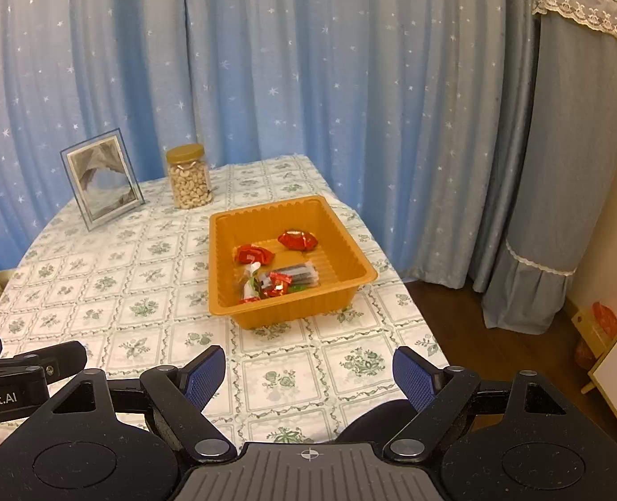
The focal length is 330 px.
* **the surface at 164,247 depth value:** 63 cm
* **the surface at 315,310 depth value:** 44 cm
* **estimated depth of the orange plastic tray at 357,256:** 46 cm
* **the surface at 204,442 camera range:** 6 cm
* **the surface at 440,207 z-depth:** 139 cm
